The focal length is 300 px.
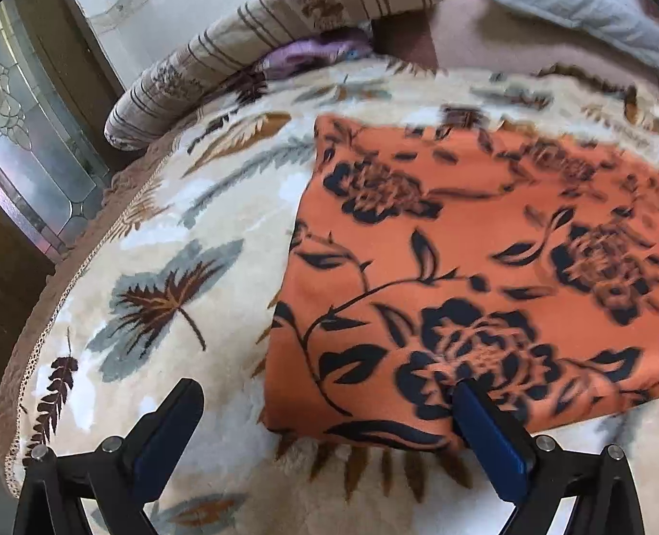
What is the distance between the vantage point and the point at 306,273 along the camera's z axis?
0.505 ft

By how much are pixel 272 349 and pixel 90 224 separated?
48.4 centimetres

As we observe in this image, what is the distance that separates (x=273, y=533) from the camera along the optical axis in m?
0.091

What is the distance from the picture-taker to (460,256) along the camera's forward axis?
0.148 meters

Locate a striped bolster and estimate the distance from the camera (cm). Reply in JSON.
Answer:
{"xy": [255, 52], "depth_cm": 40.9}

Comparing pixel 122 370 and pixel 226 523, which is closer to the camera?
pixel 226 523

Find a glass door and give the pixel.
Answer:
(14, 157)

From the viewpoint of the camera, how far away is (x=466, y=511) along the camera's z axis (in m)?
0.083

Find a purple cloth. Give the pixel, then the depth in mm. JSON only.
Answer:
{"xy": [312, 52], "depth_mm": 417}

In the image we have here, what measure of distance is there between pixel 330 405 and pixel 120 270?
278 millimetres

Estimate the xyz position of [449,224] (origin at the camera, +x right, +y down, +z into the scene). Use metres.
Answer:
(0.071, -0.027, 0.164)

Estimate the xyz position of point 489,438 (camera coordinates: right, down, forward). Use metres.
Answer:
(0.051, 0.052, 0.071)

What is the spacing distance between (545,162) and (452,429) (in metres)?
0.234

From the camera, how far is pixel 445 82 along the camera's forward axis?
391mm

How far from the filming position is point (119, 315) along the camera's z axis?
0.211 metres

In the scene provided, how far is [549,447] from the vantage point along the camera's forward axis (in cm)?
5.4

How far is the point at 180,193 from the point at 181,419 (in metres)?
0.320

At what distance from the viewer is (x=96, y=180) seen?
2.284 ft

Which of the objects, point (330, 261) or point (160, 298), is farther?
point (160, 298)

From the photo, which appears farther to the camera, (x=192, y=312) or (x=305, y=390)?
(x=192, y=312)
